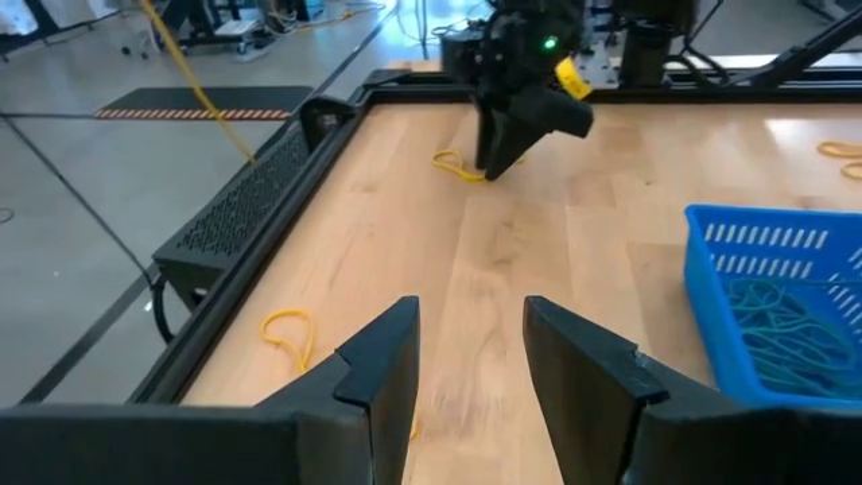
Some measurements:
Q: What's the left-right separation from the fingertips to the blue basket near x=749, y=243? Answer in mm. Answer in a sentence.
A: The horizontal offset in the image from the tool tip to the blue basket is 212 millimeters right.
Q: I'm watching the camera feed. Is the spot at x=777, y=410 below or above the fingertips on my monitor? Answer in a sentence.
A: In the 2D image, the spot at x=777, y=410 is below the fingertips.
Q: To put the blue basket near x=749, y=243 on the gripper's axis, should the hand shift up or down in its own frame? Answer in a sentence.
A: In the gripper's own frame, pointing straight at the blue basket near x=749, y=243 requires the gripper to move down.
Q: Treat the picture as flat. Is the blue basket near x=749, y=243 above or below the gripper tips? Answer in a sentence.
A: In the picture, the blue basket near x=749, y=243 is above the gripper tips.
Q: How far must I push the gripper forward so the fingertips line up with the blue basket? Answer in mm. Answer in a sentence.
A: The axial distance from the jaws to the blue basket is 193 millimeters.
